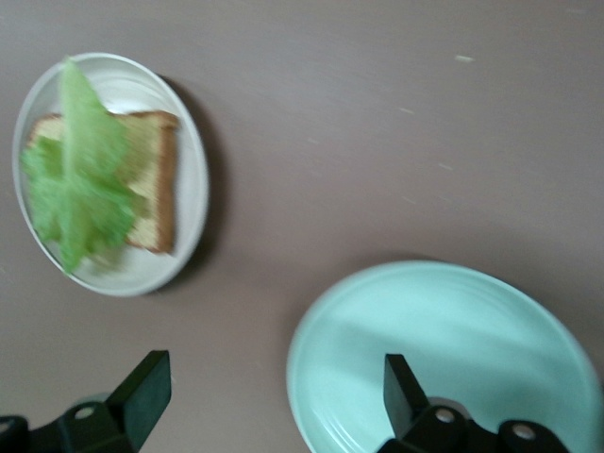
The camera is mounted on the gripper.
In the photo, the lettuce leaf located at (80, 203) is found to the left of the gripper.
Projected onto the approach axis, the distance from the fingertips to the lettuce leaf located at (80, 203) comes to 14.0cm.
